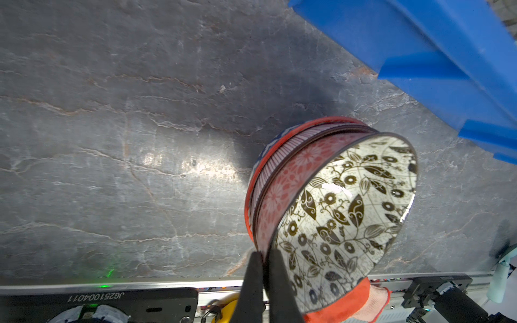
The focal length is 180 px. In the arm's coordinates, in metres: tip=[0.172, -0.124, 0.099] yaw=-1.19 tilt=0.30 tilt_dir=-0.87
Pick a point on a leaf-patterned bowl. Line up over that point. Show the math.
Leaf-patterned bowl: at (332, 230)
Going straight down, the gripper lands at: (250, 234)
Gap right in the picture ≈ 0.076 m
Gap up in the picture ≈ -0.030 m (as if seen from straight overhead; perspective puts the point's pixel above the landing spot)
Picture right, in the arm's axes = (cos(yaw), sin(yaw)) = (cos(-1.19), sin(-1.19)) = (0.372, -0.928)
Picture up, in the arm's axes = (-sin(yaw), cos(yaw)) = (0.928, 0.372)
Move = gap right × picture right + gap up × picture up = 0.076 × (0.372, -0.928) + (-0.030) × (0.928, 0.372) = (0.000, -0.082) m
New position = tip + move = (0.172, -0.124) + (0.000, -0.082) = (0.172, -0.206) m
Length of the move = √(0.000² + (-0.082)²) = 0.082 m
Lined up before the move (within 0.02 m)? 0.082 ≥ 0.02, so no
